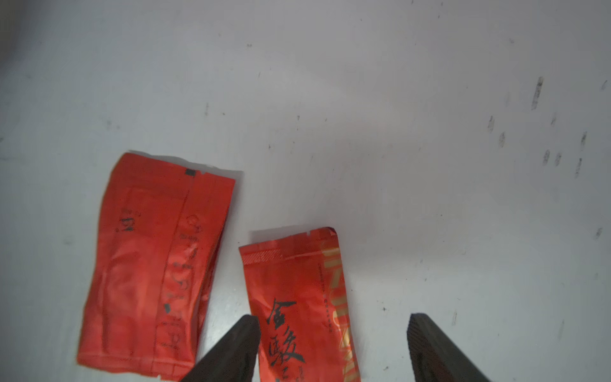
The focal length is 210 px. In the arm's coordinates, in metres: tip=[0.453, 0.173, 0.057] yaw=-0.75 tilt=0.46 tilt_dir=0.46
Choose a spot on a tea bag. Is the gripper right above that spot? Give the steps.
Tea bag: at (297, 307)
Spot straight below the gripper: (312, 288)
Gap right in the image ~ -0.009 m
Gap up in the image ~ -0.010 m
Image right, in the arm's axes = (cos(yaw), sin(yaw)) = (cos(-0.75), sin(-0.75)) = (0.732, -0.682)
Image up, in the arm's axes = (-sin(yaw), cos(yaw)) = (0.682, 0.732)
Move = gap right * image right + gap up * image up = -0.009 * (0.732, -0.682) + (-0.010) * (0.682, 0.732) = (-0.013, -0.001) m
Target = tip + move = (0.453, 0.173) + (-0.013, -0.001) = (0.440, 0.172) m
Length of the move = sqrt((-0.013)**2 + (-0.001)**2) = 0.013 m
Lined up (within 0.02 m)? 0.013 < 0.02, so yes
